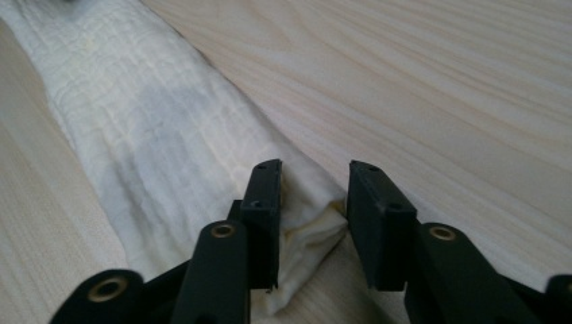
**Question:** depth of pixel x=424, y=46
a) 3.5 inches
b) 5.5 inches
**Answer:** b)

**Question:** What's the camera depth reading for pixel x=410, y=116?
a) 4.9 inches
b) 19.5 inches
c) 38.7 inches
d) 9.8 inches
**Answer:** a)

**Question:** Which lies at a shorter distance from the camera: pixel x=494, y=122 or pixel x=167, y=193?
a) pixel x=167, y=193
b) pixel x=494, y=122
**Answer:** a)

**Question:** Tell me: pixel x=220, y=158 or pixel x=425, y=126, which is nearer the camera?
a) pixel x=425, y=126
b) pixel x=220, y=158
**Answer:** b)

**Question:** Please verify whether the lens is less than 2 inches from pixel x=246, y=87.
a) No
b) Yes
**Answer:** a)

